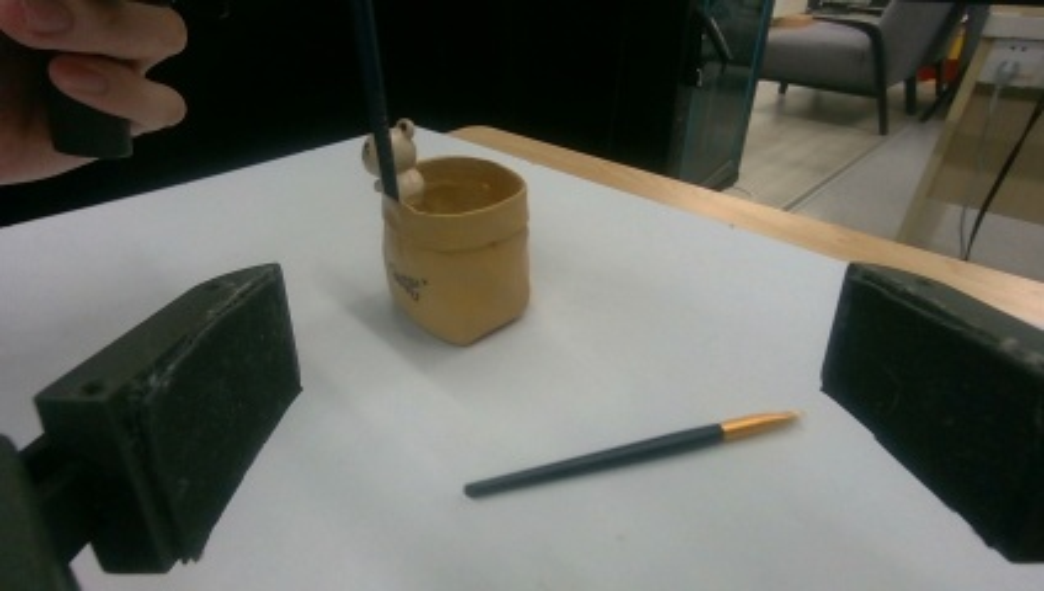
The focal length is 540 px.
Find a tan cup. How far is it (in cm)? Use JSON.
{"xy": [454, 235], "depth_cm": 24.6}
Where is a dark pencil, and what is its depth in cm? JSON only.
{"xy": [646, 449], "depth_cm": 21.8}
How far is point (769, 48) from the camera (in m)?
3.013
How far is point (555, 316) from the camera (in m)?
0.306
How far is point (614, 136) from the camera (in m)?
1.485
